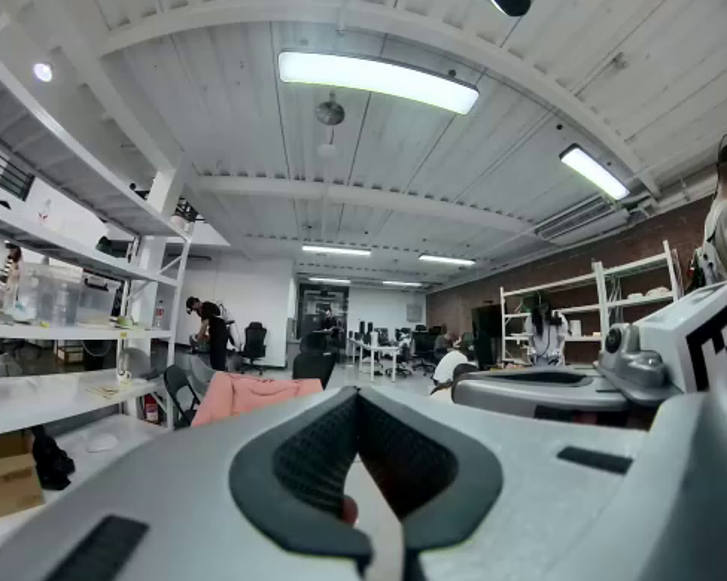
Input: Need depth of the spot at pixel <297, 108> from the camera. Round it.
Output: 148 cm
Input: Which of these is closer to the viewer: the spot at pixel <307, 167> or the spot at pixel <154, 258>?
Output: The spot at pixel <154, 258>
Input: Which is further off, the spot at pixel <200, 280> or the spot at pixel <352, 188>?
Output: The spot at pixel <200, 280>
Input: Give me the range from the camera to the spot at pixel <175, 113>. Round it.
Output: 130 cm
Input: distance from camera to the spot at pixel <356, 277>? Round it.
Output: 545 cm
